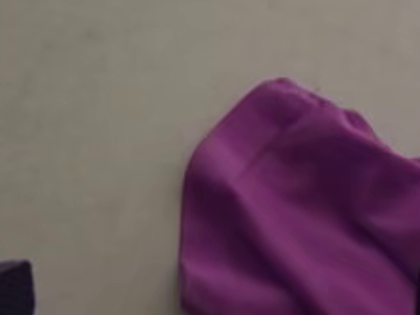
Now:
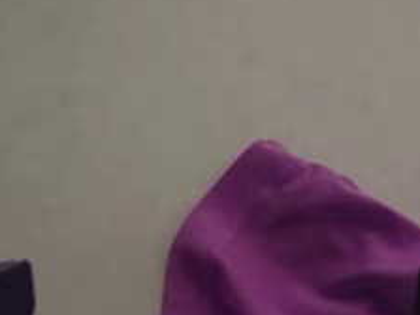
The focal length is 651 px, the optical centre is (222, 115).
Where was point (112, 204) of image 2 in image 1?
[134, 138]
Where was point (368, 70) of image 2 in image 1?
[387, 20]
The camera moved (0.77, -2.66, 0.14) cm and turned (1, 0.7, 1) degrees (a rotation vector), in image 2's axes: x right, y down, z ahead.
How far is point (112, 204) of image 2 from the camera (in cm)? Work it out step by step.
In image 1: (134, 138)
Lens distortion: small
Corrected for the turn = (134, 138) rotated by (-1, -0.7, -1) degrees = (126, 151)
Shift in y = 151 − 204 = -53 px
Pixels from centre = 151 − 115 = 36 px
Depth = (focal length × move down − pixels from centre × move ahead) / shift = (651 × (-2.66) − 36 × 0.14) / (-53) = (-1731.66 − 5.04) / (-53) = -1736.7 / (-53) = 32.8 cm
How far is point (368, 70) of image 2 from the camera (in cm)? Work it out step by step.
In image 1: (387, 20)
Lens distortion: too large to triangulate
Depth by eye ≈ 40.5 cm
